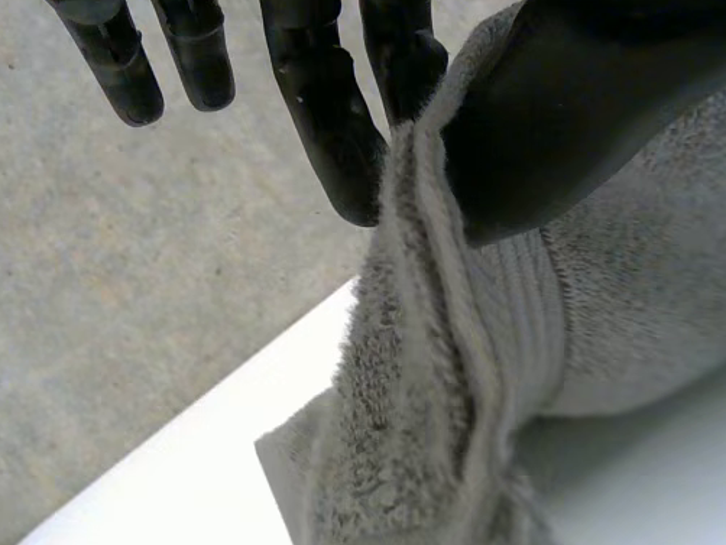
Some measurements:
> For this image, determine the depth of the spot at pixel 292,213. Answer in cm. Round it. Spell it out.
Sixty-five centimetres.
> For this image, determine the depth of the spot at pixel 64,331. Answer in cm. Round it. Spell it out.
Fifty-eight centimetres.
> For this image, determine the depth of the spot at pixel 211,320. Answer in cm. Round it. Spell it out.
Sixty-three centimetres.
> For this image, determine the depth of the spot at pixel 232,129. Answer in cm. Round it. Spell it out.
Sixty-two centimetres.
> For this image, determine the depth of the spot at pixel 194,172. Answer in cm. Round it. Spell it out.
Sixty-one centimetres.
